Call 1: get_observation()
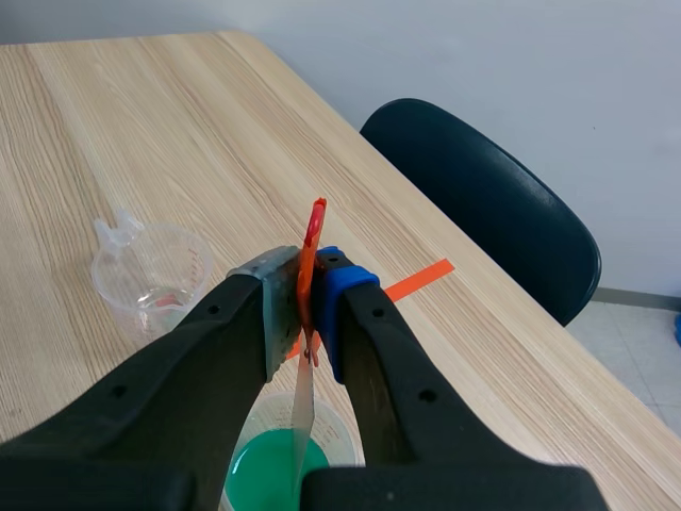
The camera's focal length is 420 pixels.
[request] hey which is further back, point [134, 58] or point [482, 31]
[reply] Between point [482, 31] and point [134, 58], the one that lies farther from the camera is point [482, 31].
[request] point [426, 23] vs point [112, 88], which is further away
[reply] Out of point [426, 23] and point [112, 88], the one further from the camera is point [426, 23].
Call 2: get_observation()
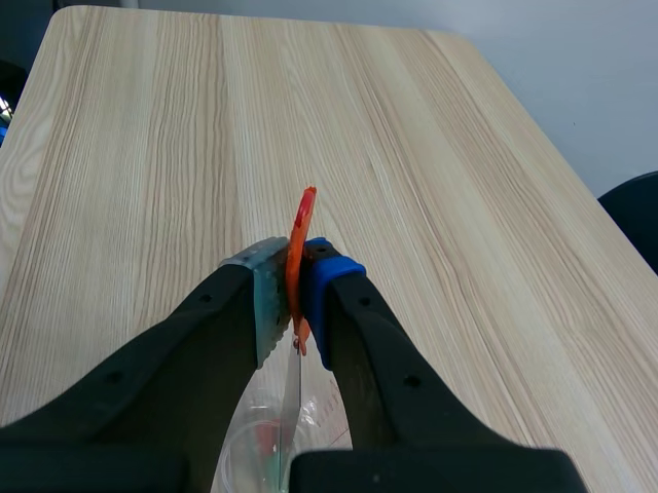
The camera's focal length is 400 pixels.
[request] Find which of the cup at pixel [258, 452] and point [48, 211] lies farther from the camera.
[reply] For the cup at pixel [258, 452] versus point [48, 211], the deeper object is point [48, 211].
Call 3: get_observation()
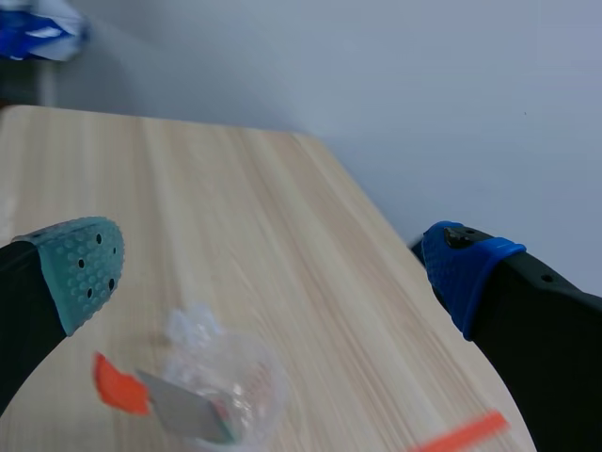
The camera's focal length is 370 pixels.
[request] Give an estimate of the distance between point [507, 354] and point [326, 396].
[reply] A string stretched from point [507, 354] to point [326, 396] would measure 34.1 cm.
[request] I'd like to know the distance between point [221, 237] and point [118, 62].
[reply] The distance of point [221, 237] from point [118, 62] is about 59.9 cm.
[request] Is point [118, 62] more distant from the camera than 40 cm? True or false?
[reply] true
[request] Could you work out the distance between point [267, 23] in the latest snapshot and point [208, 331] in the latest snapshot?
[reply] A straight line from point [267, 23] in the latest snapshot to point [208, 331] in the latest snapshot would be 63.6 cm long.
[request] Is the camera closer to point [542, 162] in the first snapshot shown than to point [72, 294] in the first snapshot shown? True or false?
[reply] false
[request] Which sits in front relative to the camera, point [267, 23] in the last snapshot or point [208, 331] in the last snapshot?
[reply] Depth-wise, of point [267, 23] in the last snapshot and point [208, 331] in the last snapshot, the nearer is point [208, 331] in the last snapshot.
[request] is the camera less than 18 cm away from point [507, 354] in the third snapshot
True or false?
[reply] true
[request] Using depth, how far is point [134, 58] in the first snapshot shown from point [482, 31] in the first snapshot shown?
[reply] From point [134, 58] in the first snapshot shown to point [482, 31] in the first snapshot shown it is 67.0 cm.
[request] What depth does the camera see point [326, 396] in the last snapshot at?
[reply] Point [326, 396] in the last snapshot lies at roughly 38.7 cm from the camera.
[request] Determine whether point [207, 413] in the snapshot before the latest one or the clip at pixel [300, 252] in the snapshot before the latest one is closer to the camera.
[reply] Of the clip at pixel [300, 252] in the snapshot before the latest one and point [207, 413] in the snapshot before the latest one, the one nearer the lens is point [207, 413] in the snapshot before the latest one.
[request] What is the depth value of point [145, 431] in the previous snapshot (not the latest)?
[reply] The depth of point [145, 431] in the previous snapshot (not the latest) is 6.3 cm.
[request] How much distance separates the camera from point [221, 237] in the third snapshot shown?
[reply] The z-distance from the camera to point [221, 237] in the third snapshot shown is 51.8 cm.
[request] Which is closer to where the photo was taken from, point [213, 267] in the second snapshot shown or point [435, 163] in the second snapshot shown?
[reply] Between point [213, 267] in the second snapshot shown and point [435, 163] in the second snapshot shown, the one more in the foreground is point [213, 267] in the second snapshot shown.
